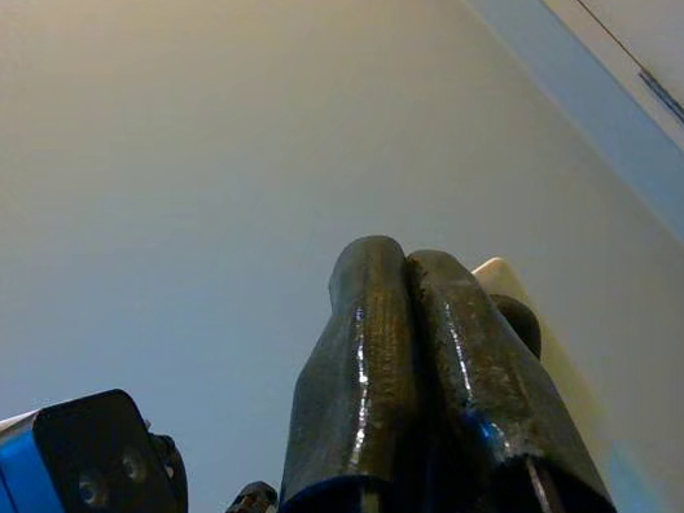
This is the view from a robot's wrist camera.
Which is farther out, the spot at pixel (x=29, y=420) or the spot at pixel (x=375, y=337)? the spot at pixel (x=29, y=420)
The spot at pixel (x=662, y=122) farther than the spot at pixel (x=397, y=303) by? approx. 88.9 cm
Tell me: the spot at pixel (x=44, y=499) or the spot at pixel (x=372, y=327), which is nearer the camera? the spot at pixel (x=372, y=327)
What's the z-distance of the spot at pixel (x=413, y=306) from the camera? approx. 7.6 cm
